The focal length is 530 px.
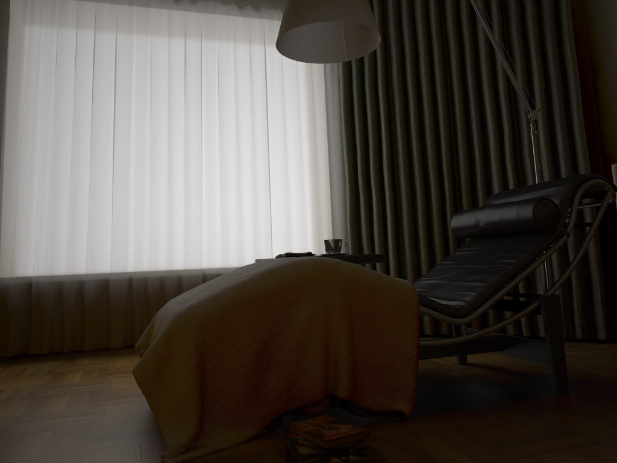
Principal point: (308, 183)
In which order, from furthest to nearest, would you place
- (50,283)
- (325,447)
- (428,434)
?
1. (50,283)
2. (428,434)
3. (325,447)

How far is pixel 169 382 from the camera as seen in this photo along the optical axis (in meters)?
1.50

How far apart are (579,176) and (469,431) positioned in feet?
3.69

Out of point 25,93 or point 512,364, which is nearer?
point 512,364

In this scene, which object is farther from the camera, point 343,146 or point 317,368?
point 343,146

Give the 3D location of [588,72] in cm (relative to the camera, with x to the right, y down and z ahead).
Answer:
(170, -67, 323)

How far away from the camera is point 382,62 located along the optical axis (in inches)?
142

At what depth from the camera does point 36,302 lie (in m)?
3.06

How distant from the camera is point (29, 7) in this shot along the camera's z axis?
130 inches

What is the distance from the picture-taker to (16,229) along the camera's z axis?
3.06 meters

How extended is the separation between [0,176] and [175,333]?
7.14 feet

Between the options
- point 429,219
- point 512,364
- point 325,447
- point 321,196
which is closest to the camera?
point 325,447

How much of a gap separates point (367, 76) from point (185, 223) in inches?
61.6

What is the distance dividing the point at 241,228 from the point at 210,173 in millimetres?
412

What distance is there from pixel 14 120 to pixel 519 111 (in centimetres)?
303

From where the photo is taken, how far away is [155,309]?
128 inches

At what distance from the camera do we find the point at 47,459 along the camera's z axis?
4.70ft

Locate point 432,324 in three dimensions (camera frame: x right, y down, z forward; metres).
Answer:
(0.76, 0.86, 3.26)

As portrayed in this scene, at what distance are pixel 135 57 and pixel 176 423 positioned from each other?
2597 mm

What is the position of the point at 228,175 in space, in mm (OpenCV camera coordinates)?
(-530, -56, 3509)

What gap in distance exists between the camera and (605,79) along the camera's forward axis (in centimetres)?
313

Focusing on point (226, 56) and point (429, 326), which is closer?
point (429, 326)

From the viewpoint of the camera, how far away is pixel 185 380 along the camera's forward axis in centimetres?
147
